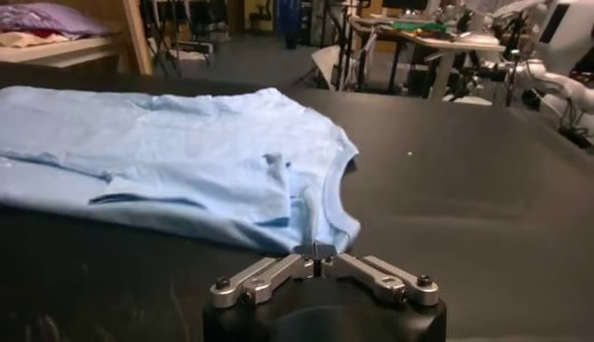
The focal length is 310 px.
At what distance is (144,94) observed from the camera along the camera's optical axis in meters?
0.497

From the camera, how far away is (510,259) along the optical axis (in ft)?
0.793

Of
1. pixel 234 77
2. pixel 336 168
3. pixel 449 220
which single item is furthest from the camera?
pixel 234 77

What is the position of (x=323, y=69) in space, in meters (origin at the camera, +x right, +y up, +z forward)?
(0.230, 1.022, 2.984)

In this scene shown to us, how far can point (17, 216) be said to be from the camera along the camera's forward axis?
0.257m

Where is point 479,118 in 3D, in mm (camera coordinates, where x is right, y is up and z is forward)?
(306, 95, 520)

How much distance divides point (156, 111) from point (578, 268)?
511mm

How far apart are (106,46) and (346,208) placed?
45.04 inches

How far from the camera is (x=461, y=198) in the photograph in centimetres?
31.2

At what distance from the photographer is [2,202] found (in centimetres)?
26.5

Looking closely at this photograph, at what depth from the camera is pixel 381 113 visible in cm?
51.5

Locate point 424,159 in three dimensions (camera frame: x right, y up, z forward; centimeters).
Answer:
(15.6, 1.9, 38.4)

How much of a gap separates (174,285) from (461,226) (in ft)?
0.792

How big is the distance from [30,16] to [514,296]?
121.8cm

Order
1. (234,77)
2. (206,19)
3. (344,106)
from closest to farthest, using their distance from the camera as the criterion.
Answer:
1. (344,106)
2. (234,77)
3. (206,19)

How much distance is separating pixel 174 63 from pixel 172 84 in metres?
3.679

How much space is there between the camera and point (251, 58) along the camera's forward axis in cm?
454.9

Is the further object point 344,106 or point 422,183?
point 344,106

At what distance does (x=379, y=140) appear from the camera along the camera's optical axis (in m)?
0.423

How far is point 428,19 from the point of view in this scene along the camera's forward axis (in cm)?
299.7

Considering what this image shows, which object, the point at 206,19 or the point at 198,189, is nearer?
the point at 198,189

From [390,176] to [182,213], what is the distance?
220mm

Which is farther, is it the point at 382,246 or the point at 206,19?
the point at 206,19
